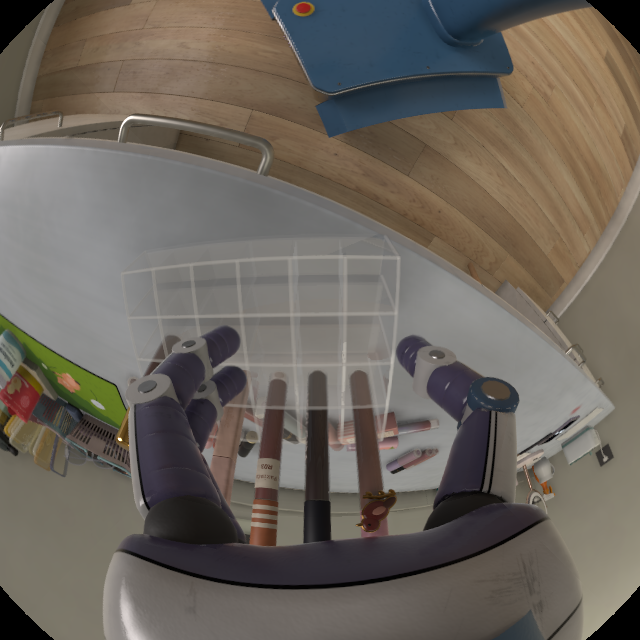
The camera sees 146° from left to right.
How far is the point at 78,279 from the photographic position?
5.42 inches

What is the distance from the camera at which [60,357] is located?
0.205 metres

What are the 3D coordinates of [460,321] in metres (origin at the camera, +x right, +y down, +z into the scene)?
(0.106, 0.001, 0.168)

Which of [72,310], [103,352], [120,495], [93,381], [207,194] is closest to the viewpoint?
[207,194]

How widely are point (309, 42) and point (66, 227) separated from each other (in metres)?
0.596

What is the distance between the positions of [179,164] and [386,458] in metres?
0.443

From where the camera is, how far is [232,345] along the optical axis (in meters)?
0.114

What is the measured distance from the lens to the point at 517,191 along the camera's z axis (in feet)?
2.345

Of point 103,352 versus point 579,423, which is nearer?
point 103,352

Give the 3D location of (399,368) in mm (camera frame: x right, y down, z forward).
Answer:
(67, 41, 202)

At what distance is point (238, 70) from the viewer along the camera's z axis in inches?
19.14

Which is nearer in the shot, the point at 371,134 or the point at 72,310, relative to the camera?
the point at 72,310

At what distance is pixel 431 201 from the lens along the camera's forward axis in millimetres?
793

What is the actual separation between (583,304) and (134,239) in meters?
1.800

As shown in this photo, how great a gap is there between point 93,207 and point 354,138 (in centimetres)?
80.5

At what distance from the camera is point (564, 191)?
2.158 feet

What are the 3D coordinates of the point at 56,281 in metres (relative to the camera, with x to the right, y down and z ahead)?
(-0.242, -0.035, 0.136)

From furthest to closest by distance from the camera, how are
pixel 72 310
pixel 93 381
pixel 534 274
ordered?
pixel 534 274 > pixel 93 381 > pixel 72 310

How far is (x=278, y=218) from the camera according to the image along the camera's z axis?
0.401 feet

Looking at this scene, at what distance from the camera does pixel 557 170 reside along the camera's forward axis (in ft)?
1.987

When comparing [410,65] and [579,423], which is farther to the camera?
[579,423]

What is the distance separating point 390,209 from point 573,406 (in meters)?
0.836

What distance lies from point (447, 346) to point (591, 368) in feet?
4.811
